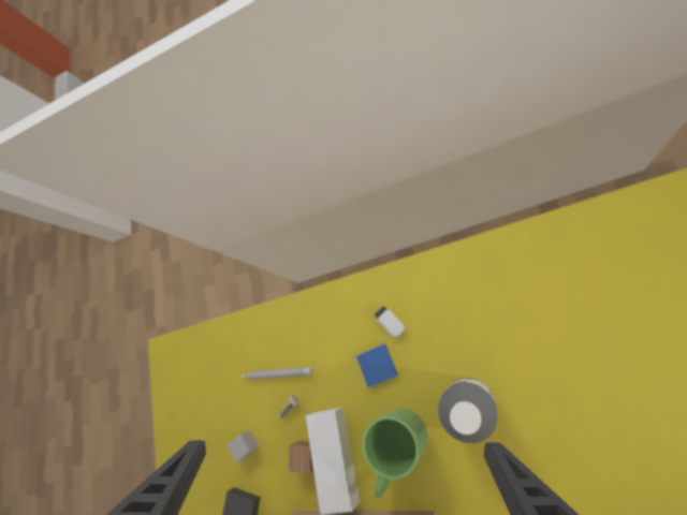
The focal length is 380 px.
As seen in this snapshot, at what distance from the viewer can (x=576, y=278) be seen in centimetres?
51.0

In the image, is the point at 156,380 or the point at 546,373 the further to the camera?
the point at 156,380

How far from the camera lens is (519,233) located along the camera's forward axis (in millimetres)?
548

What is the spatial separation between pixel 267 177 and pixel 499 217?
87.6 cm

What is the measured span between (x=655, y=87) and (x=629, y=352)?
615 millimetres

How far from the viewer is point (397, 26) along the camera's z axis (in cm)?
50.1

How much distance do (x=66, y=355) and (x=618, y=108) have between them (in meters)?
2.325

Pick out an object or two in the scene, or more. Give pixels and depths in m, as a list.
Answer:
- mug [394,445]: 0.535 m
- tile [377,365]: 0.565 m
- marker [279,373]: 0.611 m
- plug [390,322]: 0.564 m
- block [332,461]: 0.527 m
- cube [301,457]: 0.546 m

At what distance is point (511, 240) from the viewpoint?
0.549 meters

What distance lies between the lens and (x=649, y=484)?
1.437 feet

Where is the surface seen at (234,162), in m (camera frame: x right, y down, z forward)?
(-0.198, -0.172, 0.697)

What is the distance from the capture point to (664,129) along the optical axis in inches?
37.86

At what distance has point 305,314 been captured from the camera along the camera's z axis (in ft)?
2.071

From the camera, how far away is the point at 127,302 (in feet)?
5.903

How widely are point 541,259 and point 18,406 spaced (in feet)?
7.929

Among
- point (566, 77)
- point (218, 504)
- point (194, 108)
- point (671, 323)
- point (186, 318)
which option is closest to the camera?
point (671, 323)

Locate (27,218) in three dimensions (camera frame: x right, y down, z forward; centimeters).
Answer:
(-181.3, -22.5, 220.3)

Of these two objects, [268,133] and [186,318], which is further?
[186,318]
